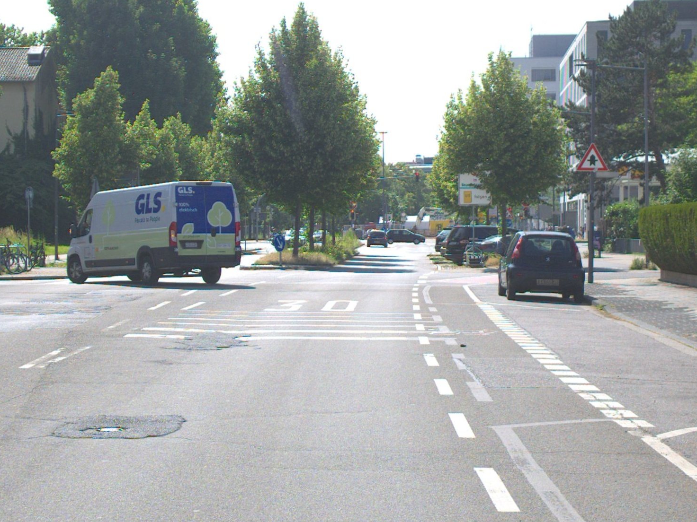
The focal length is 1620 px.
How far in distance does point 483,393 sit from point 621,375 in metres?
2.65

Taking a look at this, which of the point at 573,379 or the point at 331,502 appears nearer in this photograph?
the point at 331,502

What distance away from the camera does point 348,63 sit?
61880mm

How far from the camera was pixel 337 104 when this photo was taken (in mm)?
61431

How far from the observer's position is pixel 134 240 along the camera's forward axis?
41.8 meters

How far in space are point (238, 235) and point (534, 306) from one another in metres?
11.7

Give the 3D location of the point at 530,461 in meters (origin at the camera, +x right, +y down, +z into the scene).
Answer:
(1.19, 1.31, 10.68)

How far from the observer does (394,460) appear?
10629 mm

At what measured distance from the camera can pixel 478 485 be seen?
9.65 meters

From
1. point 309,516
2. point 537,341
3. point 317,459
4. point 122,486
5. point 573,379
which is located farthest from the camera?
point 537,341

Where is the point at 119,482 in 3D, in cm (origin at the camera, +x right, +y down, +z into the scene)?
(-135, 130, 960)

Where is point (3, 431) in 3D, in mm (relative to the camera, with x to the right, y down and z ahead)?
(-2512, 1239, 11784)

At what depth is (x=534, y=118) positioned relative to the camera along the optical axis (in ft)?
198

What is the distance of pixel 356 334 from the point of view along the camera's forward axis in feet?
73.8

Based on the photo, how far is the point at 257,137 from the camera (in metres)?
61.7

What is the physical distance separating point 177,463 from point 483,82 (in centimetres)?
5122

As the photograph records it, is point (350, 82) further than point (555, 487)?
Yes

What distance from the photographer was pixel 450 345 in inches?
801

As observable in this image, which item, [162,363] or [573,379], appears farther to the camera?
[162,363]

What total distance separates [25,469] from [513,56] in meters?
52.9

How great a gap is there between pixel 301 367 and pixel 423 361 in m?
1.67

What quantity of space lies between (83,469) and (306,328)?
13.6 metres

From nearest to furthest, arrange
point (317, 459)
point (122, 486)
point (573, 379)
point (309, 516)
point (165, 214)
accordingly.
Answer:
point (309, 516)
point (122, 486)
point (317, 459)
point (573, 379)
point (165, 214)
